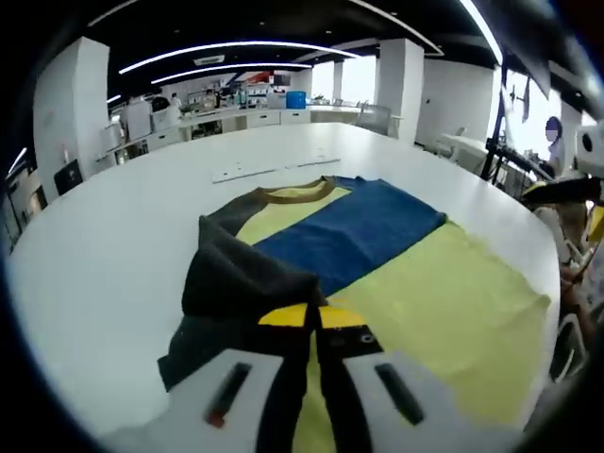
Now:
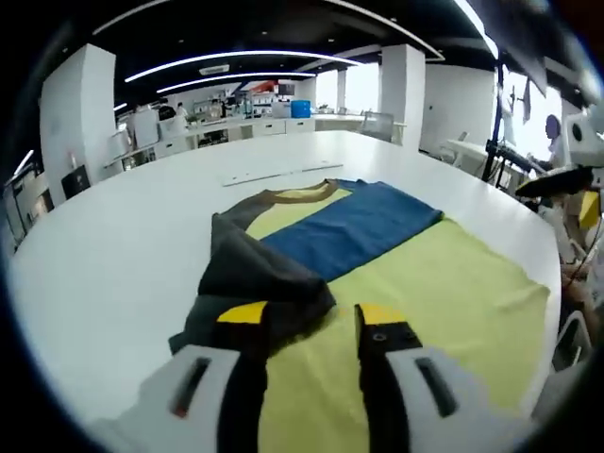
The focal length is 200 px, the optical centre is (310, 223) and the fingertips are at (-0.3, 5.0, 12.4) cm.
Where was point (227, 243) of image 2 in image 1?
[214, 252]
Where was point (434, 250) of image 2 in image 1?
[438, 257]
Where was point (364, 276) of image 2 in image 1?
[367, 288]
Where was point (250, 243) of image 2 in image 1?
[241, 250]
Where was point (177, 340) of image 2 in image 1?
[165, 363]
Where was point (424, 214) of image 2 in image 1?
[427, 217]
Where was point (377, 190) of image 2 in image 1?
[378, 188]
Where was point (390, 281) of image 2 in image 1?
[393, 292]
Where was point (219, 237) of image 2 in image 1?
[206, 243]
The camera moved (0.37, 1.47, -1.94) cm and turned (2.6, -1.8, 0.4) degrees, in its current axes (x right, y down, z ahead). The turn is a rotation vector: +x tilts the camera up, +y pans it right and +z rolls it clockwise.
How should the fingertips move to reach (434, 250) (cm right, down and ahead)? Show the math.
In image 1: (438, 257)
Lens distortion: too large to triangulate
Depth by eye ≈ 21.3 cm
Right of the camera ≈ 15.4 cm
Down from the camera ≈ 3.3 cm
From the fingertips = (right, down, depth) − fingertips = (15.4, 3.3, 21.3) − (-0.3, 5.0, 12.4) = (15.7, -1.7, 8.9) cm
Would the fingertips close on that exact spot? no
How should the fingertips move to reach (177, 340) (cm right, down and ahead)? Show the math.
In image 1: (165, 363)
Lens distortion: too large to triangulate
Depth by eye ≈ 11.1 cm
Right of the camera ≈ -10.5 cm
Down from the camera ≈ 9.2 cm
From the fingertips = (right, down, depth) − fingertips = (-10.5, 9.2, 11.1) − (-0.3, 5.0, 12.4) = (-10.2, 4.2, -1.3) cm
Would the fingertips close on that exact spot? no
